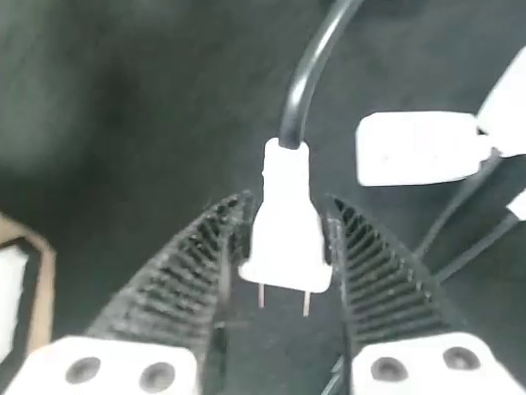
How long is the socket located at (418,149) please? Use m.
Roughly 0.056 m.
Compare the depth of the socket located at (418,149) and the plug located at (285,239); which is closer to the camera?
The plug.
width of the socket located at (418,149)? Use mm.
Roughly 31 mm.
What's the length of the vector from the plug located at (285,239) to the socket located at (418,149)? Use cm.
Roughly 8.9 cm.
